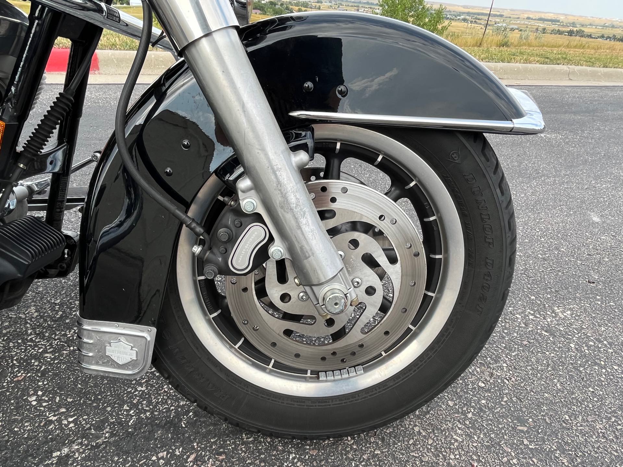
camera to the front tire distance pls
About 100.6 centimetres from the camera.

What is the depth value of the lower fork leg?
Close to 78.5 centimetres.

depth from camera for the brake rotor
Somewhere near 103.6 centimetres.

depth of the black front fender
Roughly 85.0 centimetres.

